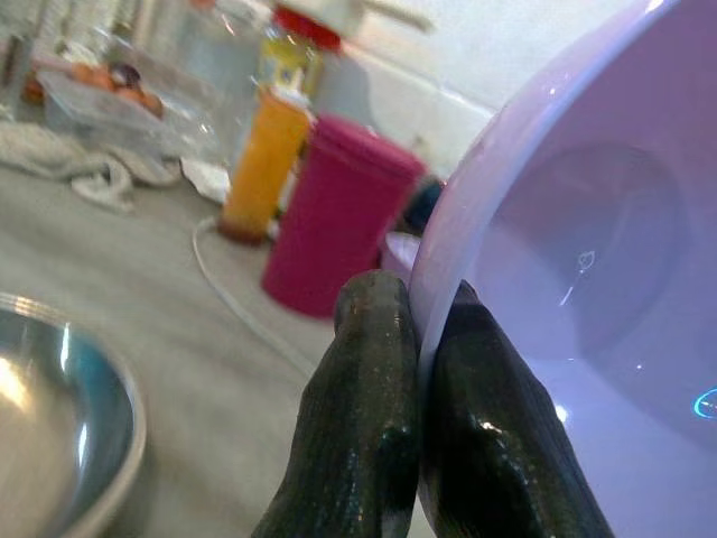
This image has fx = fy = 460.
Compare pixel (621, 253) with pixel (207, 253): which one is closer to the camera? pixel (621, 253)
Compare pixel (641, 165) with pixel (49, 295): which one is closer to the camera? pixel (641, 165)
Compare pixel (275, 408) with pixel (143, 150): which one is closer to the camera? pixel (275, 408)
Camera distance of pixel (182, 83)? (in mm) ~658 millimetres
